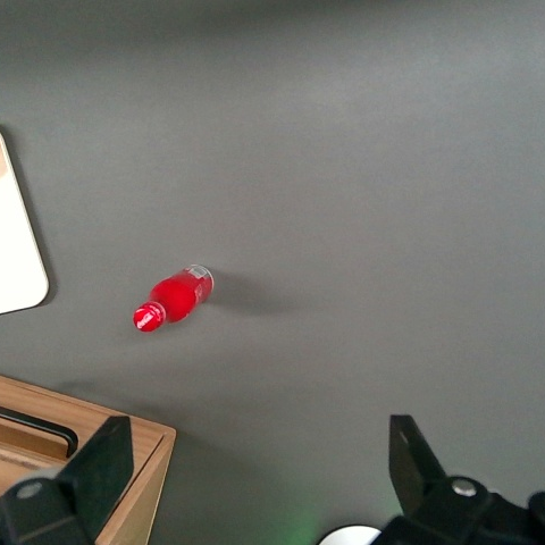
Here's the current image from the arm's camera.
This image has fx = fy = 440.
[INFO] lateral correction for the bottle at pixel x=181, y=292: Left.
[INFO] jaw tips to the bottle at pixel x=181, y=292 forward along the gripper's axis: 33.7 centimeters.
